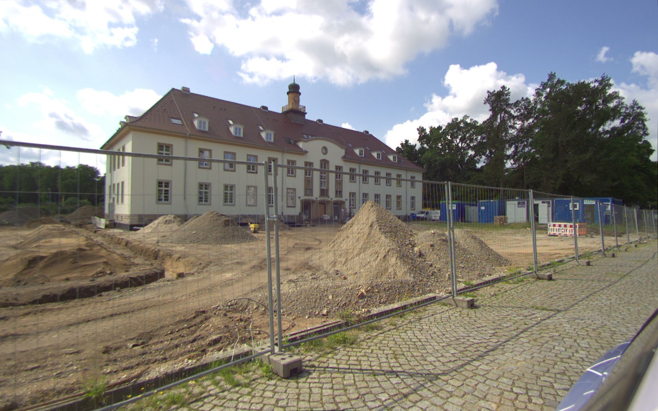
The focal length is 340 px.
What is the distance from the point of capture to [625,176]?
58.3m

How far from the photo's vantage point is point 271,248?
60.4 feet

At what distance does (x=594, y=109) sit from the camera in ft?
154

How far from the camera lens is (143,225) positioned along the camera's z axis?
34.1 meters

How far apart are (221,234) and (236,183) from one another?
20.3 meters

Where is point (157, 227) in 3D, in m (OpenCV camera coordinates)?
(-13.02, 1.96, 26.49)

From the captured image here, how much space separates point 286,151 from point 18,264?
36.9 m

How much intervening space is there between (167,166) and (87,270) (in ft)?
91.2

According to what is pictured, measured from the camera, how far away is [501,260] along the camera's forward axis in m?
12.2

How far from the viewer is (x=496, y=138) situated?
2392 inches

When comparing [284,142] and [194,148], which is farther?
[284,142]

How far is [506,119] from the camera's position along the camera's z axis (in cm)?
5950

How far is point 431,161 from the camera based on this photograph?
3145 inches

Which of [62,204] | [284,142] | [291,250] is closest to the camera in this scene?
[291,250]

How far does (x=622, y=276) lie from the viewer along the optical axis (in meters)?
7.89

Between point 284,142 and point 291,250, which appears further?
point 284,142

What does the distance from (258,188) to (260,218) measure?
356 cm

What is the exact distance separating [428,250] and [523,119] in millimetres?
61478

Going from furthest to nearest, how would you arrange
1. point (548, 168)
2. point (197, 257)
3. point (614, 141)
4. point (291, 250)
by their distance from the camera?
1. point (548, 168)
2. point (614, 141)
3. point (291, 250)
4. point (197, 257)

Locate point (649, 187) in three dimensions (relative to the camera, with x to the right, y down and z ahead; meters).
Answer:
(61.53, -2.56, 64.32)

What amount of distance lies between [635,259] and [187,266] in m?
16.1

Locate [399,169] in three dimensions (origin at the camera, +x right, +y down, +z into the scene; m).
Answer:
(13.46, -5.58, 61.14)
